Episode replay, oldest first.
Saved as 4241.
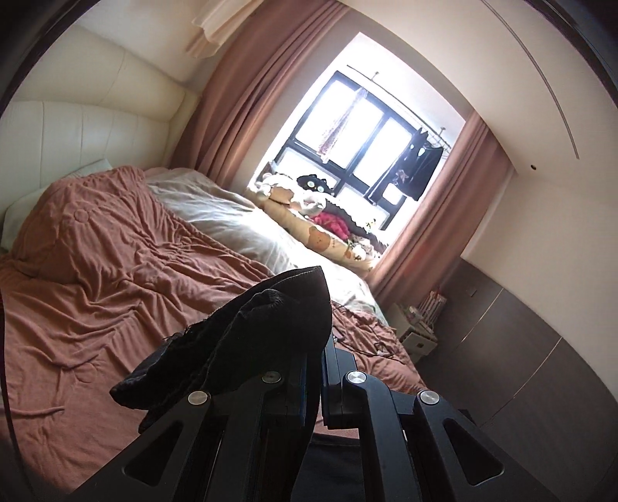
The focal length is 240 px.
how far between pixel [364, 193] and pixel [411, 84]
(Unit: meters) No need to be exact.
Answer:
1.3
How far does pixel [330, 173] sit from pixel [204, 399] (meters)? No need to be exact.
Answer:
2.6
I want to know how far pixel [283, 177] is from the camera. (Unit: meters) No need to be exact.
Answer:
1.7
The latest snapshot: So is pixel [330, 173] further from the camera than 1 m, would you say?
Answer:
yes
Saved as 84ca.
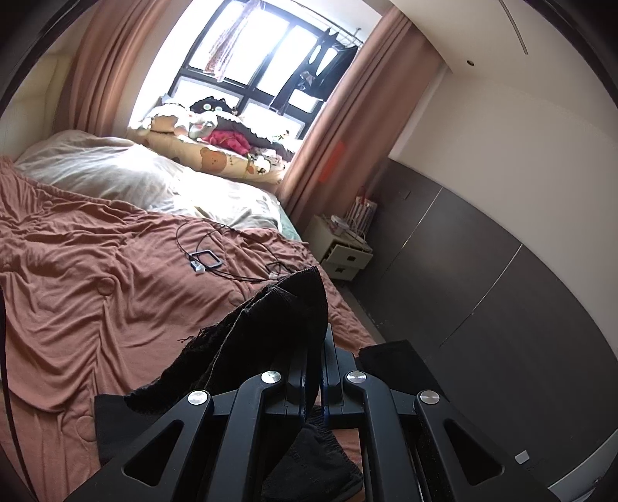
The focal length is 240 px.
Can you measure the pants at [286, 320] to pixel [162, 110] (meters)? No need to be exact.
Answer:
1.7
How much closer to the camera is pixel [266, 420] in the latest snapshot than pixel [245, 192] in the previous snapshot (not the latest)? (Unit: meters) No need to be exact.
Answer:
1.5
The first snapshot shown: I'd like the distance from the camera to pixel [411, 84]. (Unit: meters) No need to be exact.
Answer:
1.5
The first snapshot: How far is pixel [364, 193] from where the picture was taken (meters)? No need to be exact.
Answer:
2.4
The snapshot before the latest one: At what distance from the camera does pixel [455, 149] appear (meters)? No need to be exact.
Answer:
1.5
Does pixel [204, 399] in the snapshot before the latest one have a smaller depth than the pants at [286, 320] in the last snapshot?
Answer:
yes
